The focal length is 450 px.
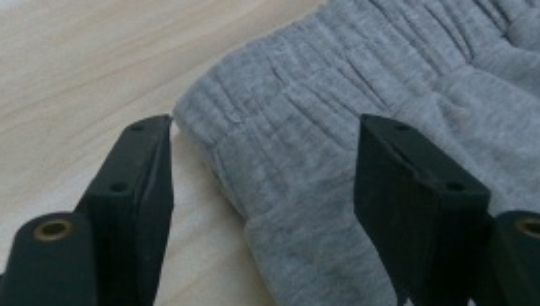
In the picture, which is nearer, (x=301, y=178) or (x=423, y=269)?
(x=423, y=269)

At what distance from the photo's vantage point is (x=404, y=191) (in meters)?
0.083

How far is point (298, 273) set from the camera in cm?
12.3

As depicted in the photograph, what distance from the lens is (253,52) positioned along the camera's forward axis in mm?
148

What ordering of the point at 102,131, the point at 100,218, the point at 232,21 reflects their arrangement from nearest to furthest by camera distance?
the point at 100,218 < the point at 102,131 < the point at 232,21

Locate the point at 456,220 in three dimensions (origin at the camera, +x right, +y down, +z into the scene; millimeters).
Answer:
(29, 10, 74)

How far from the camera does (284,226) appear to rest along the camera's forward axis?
0.126m

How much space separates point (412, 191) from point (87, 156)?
11.1 cm

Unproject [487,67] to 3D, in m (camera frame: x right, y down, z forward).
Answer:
(0.074, -0.030, 0.159)

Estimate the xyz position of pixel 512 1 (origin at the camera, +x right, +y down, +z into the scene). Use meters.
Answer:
(0.085, -0.054, 0.161)

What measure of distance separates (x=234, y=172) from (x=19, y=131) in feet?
0.252

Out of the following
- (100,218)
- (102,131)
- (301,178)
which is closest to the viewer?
(100,218)

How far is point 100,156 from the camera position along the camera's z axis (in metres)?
0.150

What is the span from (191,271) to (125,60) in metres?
0.080

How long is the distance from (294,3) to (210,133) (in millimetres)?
78

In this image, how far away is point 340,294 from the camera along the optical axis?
0.388ft

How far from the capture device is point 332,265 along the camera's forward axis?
0.393ft

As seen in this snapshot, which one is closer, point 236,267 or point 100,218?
point 100,218

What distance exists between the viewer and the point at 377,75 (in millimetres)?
148

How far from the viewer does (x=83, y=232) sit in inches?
2.56

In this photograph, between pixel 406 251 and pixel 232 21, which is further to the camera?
pixel 232 21

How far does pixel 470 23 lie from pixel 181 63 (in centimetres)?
10.5
